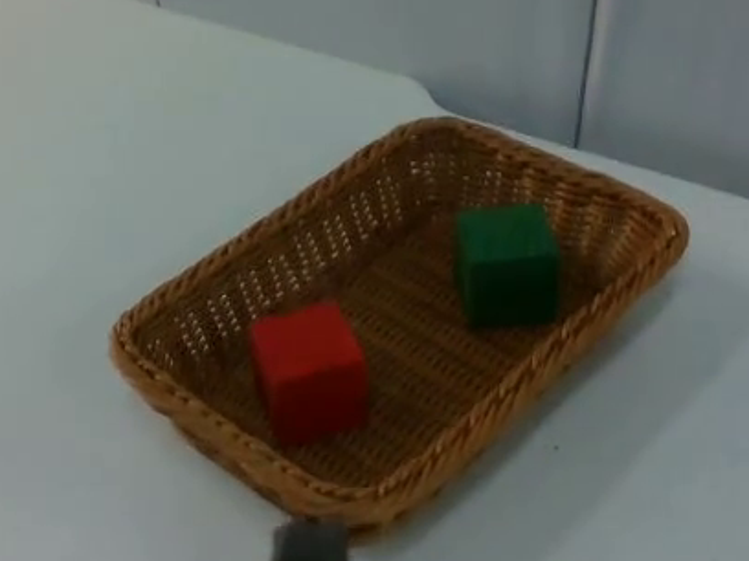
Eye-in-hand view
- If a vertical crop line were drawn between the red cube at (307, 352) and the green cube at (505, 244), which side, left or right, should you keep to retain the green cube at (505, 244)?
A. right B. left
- A
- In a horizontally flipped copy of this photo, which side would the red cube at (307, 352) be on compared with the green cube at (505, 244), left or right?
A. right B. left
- A
